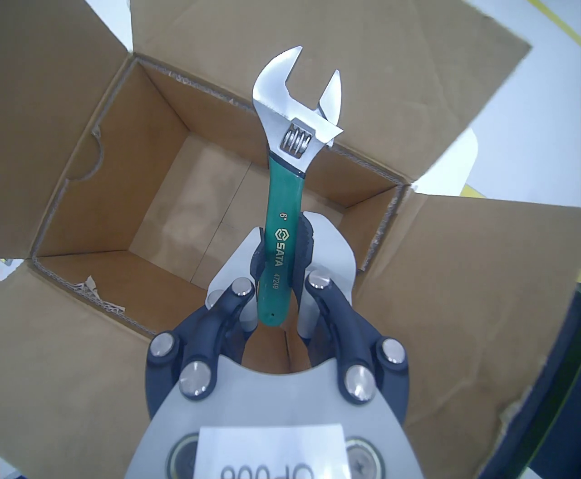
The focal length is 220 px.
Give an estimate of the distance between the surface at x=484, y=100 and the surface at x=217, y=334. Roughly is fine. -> 21 cm
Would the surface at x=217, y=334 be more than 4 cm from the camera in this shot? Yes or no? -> yes
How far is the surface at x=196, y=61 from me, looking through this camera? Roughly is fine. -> 19 cm
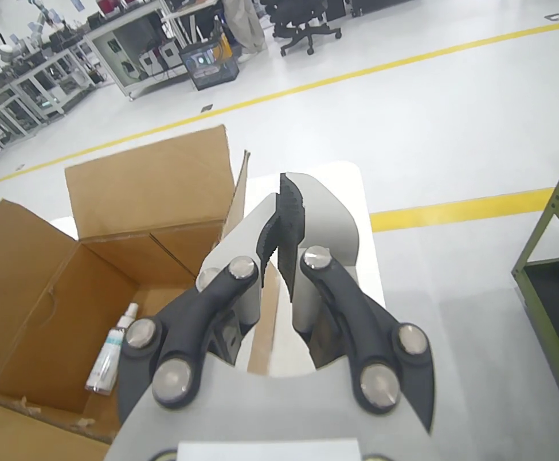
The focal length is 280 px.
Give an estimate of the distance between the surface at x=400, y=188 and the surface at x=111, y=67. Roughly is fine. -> 373 cm
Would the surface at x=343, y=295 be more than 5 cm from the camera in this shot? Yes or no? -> yes
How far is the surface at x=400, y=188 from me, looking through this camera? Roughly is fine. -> 124 cm
